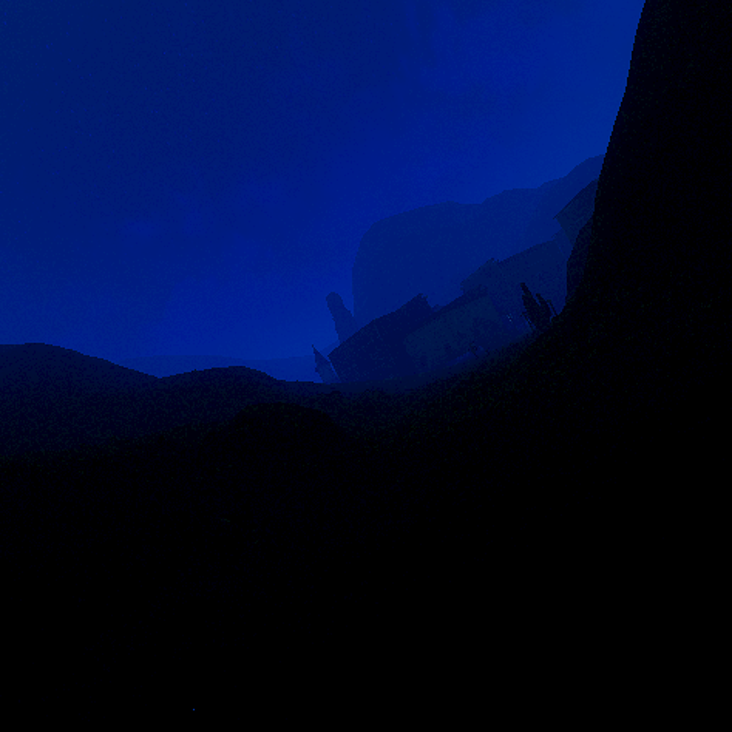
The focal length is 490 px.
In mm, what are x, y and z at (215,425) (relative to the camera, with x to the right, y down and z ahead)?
(-7056, 2790, 23027)

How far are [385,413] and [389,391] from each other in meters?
19.0

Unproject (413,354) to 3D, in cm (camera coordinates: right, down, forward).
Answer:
(709, -177, 7404)

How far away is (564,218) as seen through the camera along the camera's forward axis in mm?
60813

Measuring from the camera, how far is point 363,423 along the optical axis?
26646 mm

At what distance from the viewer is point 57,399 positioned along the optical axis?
116 feet

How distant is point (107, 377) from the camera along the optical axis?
44405 millimetres

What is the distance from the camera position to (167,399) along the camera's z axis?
36.1m

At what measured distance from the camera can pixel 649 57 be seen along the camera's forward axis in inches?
597

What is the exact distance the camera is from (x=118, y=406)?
34.2m

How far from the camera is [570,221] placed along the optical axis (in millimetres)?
59972

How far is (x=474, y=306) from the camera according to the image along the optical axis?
70.3 meters

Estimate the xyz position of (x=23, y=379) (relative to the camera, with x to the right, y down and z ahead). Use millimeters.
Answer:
(-27912, 1069, 39162)

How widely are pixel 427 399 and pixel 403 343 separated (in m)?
45.1
